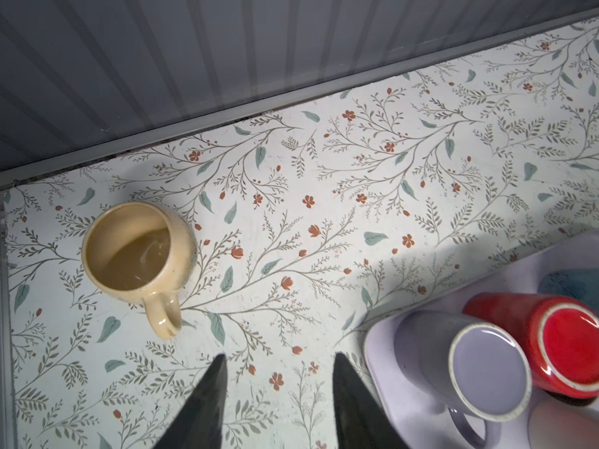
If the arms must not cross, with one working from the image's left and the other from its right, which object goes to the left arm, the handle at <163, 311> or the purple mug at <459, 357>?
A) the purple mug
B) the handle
B
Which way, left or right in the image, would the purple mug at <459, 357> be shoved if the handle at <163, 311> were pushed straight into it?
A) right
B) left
A
